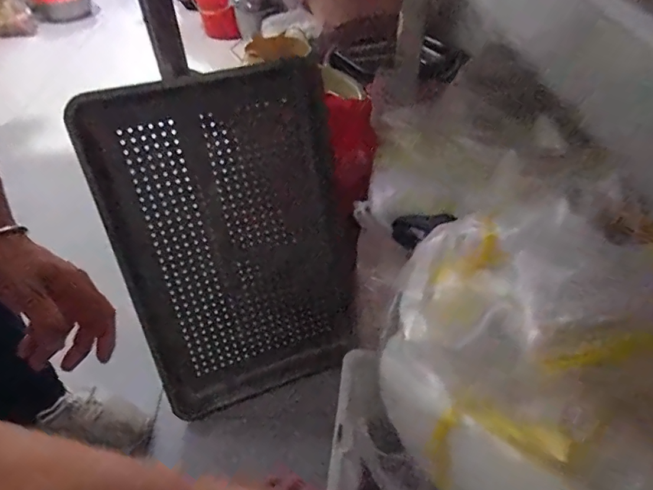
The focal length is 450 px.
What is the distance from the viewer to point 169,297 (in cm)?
81.3

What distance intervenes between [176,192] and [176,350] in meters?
0.292

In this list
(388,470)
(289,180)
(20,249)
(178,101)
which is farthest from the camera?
(289,180)

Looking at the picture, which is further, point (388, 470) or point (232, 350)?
point (232, 350)

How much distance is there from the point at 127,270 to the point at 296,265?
1.001 ft

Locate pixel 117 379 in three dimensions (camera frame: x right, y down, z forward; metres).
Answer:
(-0.375, 0.241, 0.806)

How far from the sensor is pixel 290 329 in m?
0.920

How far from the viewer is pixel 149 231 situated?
771mm

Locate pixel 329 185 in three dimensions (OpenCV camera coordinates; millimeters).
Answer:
(5, -112, 845)

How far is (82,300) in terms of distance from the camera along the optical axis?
1.334 ft

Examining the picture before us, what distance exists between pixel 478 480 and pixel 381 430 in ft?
1.000

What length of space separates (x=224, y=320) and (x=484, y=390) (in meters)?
0.649

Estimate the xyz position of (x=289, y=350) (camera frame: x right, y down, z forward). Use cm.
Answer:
(-7.7, 21.7, 92.4)

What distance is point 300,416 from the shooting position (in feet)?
2.973

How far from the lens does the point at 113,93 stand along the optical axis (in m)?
0.685

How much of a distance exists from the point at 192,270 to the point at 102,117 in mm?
294

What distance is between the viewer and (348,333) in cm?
92.8

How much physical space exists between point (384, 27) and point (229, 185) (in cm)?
56.6

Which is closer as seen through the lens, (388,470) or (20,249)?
(20,249)

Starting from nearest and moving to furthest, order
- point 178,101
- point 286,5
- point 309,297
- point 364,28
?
1. point 178,101
2. point 309,297
3. point 364,28
4. point 286,5

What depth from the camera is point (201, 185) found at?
0.793 m

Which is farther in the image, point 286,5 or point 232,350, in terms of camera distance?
point 286,5

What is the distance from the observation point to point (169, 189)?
2.533ft
